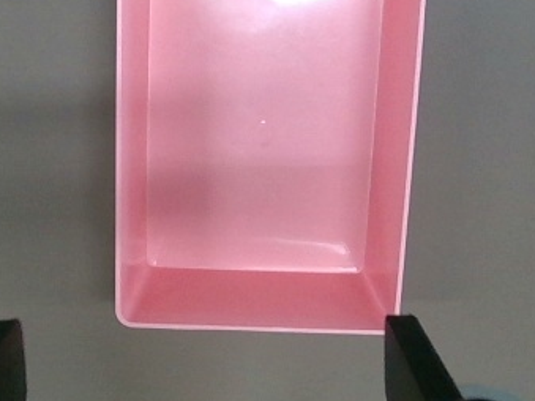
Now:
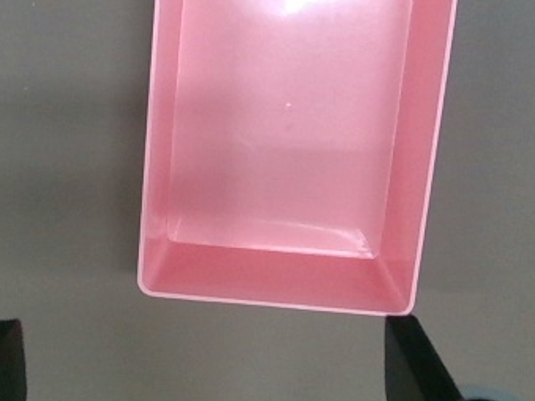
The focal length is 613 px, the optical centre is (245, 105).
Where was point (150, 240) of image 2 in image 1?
[128, 268]
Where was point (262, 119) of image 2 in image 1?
[237, 138]
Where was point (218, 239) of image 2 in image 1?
[199, 261]
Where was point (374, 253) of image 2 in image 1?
[359, 267]
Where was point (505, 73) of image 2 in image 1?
[480, 78]
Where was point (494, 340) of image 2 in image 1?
[485, 347]
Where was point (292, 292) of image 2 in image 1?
[275, 314]
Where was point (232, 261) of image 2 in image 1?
[214, 284]
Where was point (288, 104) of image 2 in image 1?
[262, 122]
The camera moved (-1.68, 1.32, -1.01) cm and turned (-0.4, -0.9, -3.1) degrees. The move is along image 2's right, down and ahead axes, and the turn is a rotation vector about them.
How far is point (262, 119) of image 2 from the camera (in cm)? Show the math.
Match in image 1: (237, 138)
Lens distortion: small
Corrected for the turn = (237, 138) rotated by (0.4, 0.9, 3.1) degrees = (245, 133)
Parallax in x = 245 - 262 = -17 px
Pixels from centre = 245 - 245 = 0 px
Depth = (focal length * move right - pixels from centre * move ahead) / parallax = (613 * (-1.68) - 0 * (-1.01)) / (-17) = (-1029.84 - 0) / (-17) = -1029.84 / (-17) = 60.6 cm
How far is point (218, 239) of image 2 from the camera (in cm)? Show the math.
Match in image 1: (199, 261)
Lens distortion: small
Corrected for the turn = (199, 261) rotated by (0.4, 0.9, 3.1) degrees = (201, 254)
Parallax in x = 201 - 218 = -17 px
Pixels from centre = 201 - 245 = -44 px
Depth = (focal length * move right - pixels from centre * move ahead) / parallax = (613 * (-1.68) - (-44) * (-1.01)) / (-17) = (-1029.84 - 44.44) / (-17) = -1074.28 / (-17) = 63.2 cm
